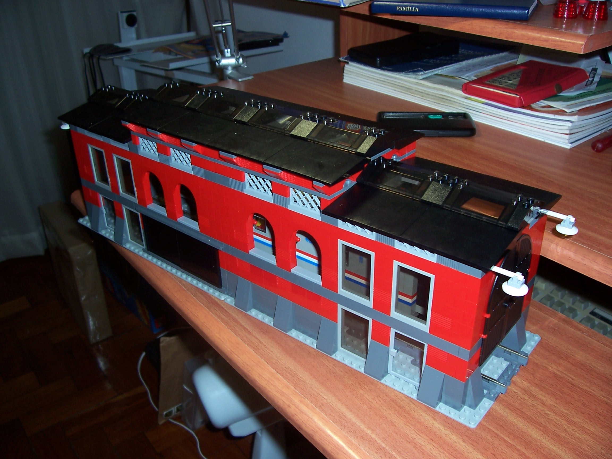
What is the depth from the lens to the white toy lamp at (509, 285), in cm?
37.3
